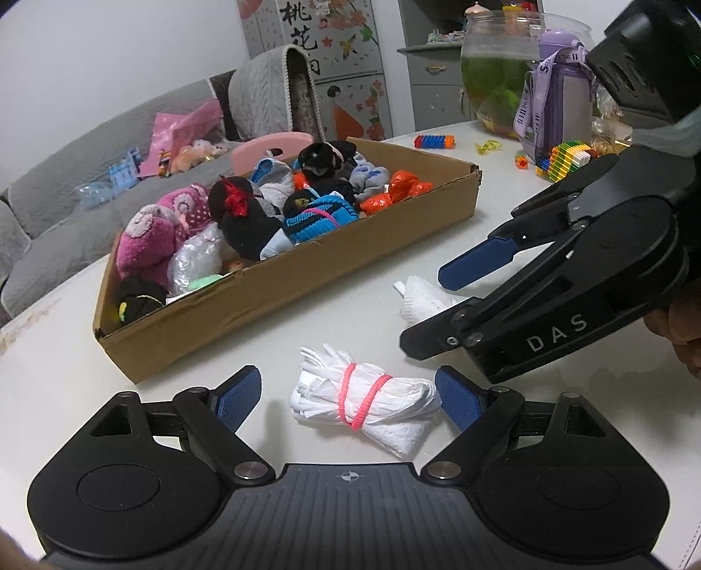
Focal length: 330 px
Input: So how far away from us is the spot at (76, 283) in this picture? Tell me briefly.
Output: Roughly 13.8 inches.
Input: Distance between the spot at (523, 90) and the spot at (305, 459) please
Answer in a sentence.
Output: I get 23.7 inches.
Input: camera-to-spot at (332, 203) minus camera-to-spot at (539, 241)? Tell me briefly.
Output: Around 3.1 inches deeper.
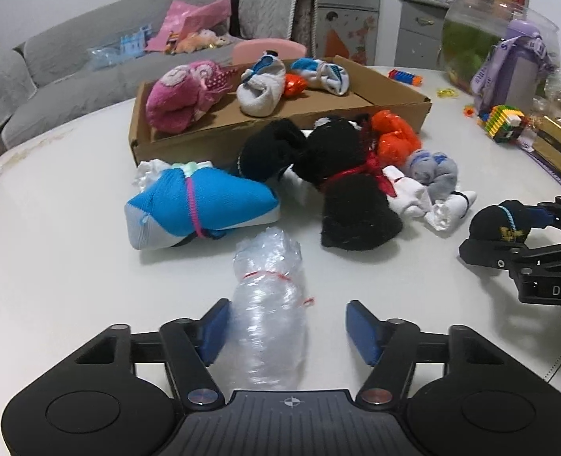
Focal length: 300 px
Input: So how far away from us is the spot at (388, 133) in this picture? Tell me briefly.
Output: Roughly 10.1 inches.
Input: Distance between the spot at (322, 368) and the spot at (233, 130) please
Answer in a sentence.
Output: I get 7.6 inches.
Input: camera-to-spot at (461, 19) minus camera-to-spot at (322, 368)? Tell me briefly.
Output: Around 10.7 inches deeper.
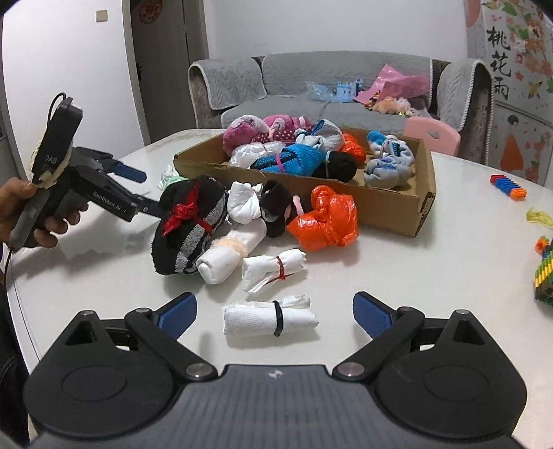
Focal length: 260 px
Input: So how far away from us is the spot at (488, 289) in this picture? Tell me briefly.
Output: Roughly 6.3 inches.
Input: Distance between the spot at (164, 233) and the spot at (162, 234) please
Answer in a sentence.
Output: I get 0.1 inches.
